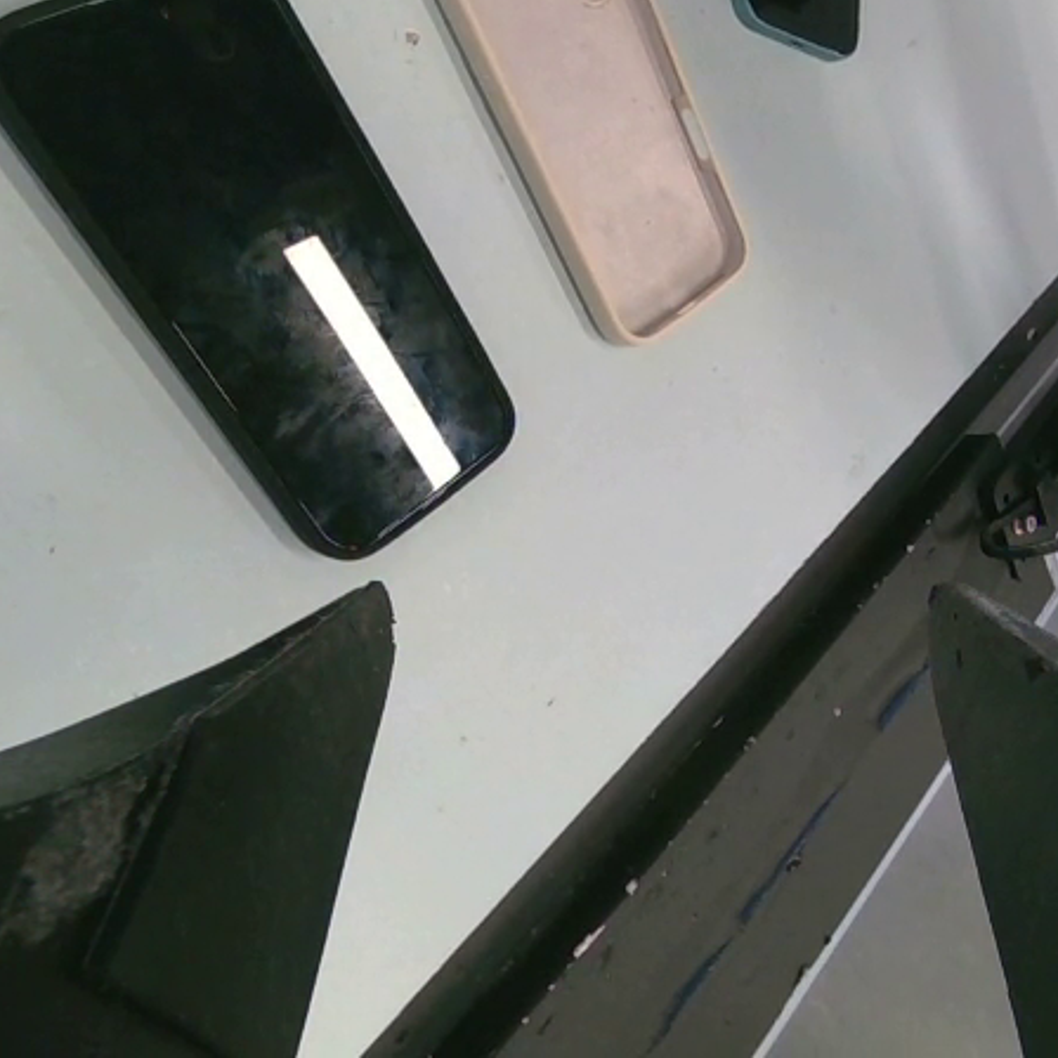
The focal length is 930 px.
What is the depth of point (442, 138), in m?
0.279
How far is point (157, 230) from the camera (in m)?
0.221
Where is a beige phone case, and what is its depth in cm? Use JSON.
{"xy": [560, 41], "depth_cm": 30.4}
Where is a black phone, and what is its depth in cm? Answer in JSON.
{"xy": [168, 100], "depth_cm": 22.1}
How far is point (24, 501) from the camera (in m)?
0.214
